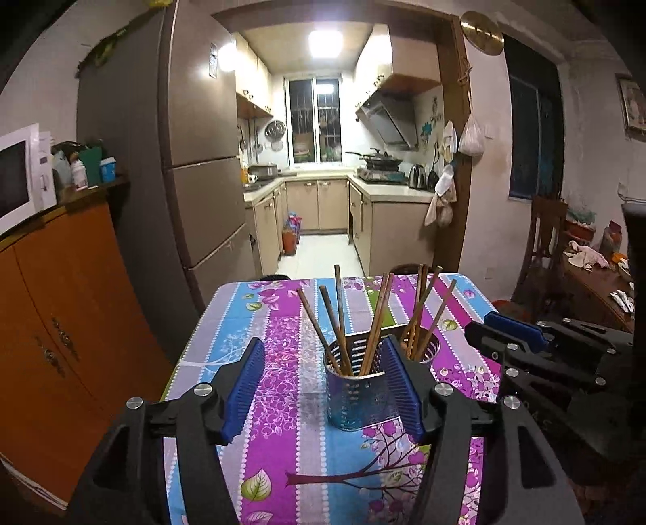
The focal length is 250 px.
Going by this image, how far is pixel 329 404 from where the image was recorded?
12.60 inches

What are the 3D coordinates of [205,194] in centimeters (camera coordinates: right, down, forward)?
(-44.2, -30.6, 83.2)

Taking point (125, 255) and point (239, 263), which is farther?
point (239, 263)

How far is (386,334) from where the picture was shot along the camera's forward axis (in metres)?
0.334

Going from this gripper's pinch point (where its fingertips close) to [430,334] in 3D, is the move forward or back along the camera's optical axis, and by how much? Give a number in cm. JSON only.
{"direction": "forward", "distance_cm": 17.8}

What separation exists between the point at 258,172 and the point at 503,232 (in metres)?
2.606

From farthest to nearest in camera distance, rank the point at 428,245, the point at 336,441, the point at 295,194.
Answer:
the point at 295,194 > the point at 428,245 > the point at 336,441

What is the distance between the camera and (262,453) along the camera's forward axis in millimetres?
291

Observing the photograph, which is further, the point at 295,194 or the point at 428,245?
the point at 295,194

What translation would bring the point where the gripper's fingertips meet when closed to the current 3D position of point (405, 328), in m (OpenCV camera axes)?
(0.116, 0.040, 0.198)

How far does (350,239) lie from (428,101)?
6.222 feet

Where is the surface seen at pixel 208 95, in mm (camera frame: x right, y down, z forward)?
(-451, -714, 722)

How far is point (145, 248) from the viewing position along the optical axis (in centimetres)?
75.4

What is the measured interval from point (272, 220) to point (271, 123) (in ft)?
5.774

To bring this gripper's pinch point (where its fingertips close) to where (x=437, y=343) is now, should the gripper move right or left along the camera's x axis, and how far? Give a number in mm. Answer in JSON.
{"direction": "right", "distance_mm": 153}

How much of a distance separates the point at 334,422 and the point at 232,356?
9.97 inches

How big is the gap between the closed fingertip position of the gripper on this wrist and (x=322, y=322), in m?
0.435

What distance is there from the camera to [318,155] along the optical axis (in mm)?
3307

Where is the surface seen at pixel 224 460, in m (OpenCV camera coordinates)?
(-0.146, 0.275, 0.273)

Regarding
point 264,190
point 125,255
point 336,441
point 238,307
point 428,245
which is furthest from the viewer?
point 264,190

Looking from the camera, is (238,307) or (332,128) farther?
(332,128)

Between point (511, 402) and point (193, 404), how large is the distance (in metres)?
0.115

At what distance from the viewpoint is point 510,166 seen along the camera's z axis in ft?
3.892

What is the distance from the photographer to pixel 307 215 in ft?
10.319

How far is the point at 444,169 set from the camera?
1357mm

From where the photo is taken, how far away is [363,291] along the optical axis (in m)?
0.667

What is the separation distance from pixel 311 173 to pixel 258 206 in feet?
5.268
